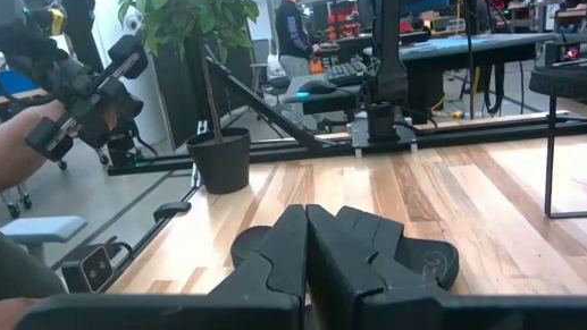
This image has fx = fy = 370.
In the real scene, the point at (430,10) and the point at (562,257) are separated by 93.3 centimeters, point to point.
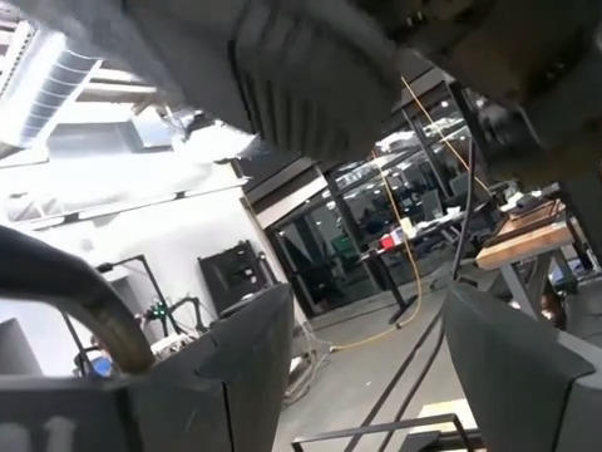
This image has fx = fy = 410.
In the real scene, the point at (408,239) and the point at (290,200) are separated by 176.4 centimeters, point to point.
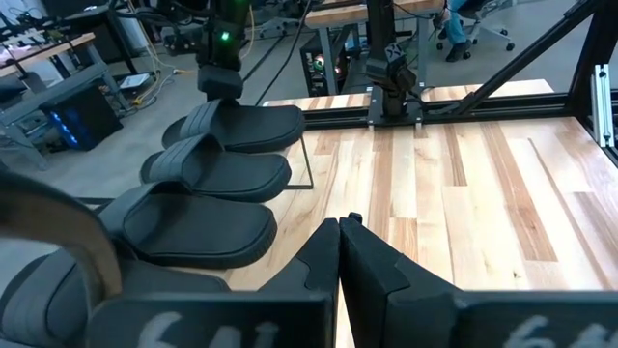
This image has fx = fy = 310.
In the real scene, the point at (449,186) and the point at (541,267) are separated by 19.0 centimeters, point to point.
